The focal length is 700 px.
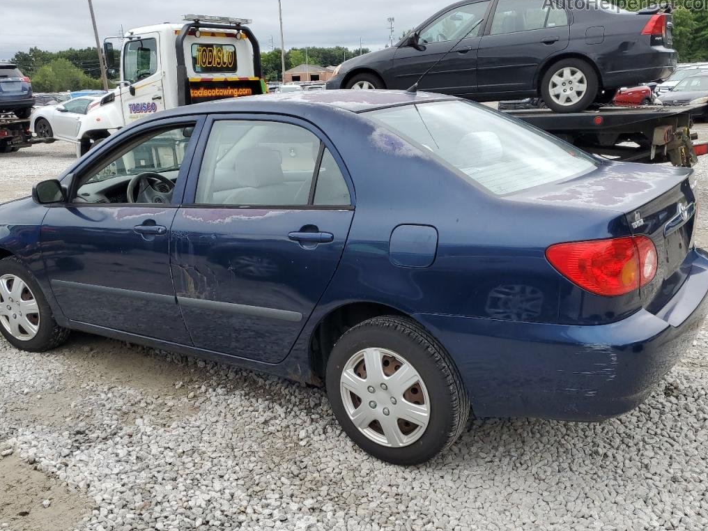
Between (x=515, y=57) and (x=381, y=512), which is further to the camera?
(x=515, y=57)

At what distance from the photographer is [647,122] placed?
7.70 meters

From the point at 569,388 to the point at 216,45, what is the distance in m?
11.1

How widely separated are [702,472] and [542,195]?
4.38ft

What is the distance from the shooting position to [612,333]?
2514 millimetres

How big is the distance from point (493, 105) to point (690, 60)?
76.3 m

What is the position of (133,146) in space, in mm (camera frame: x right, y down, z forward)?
(-1264, -681, 3982)

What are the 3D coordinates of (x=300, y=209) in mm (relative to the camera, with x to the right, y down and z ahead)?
(-239, -251, 3137)

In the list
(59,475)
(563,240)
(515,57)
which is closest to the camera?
(563,240)

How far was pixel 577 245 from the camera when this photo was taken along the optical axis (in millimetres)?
2500

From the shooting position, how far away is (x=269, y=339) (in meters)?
3.30

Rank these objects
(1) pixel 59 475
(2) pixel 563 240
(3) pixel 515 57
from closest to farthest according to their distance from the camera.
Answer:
(2) pixel 563 240 → (1) pixel 59 475 → (3) pixel 515 57

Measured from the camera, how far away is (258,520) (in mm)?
2707

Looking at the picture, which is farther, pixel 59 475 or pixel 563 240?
pixel 59 475

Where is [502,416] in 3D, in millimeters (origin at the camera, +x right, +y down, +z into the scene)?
(579, 592, 2767)

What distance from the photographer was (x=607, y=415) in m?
2.63

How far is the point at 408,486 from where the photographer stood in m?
2.91

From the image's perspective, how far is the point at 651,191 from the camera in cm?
290

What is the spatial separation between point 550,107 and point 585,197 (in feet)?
20.2

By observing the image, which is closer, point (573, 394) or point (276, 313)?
point (573, 394)

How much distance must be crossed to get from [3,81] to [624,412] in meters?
19.8

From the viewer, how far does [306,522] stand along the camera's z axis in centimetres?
269

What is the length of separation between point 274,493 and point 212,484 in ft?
0.93
